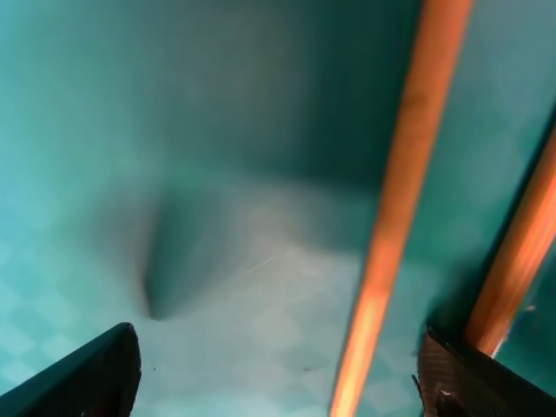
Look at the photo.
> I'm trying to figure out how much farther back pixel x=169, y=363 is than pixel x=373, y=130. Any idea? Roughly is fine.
39 millimeters
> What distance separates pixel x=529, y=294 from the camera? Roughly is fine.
86 millimeters
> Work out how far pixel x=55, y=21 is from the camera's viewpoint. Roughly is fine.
73 millimeters
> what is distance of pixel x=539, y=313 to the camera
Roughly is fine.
87 millimeters
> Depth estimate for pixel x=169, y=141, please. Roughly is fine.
82 millimeters
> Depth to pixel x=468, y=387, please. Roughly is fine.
71 millimeters
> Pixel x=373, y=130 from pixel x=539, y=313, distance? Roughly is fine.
59 millimeters
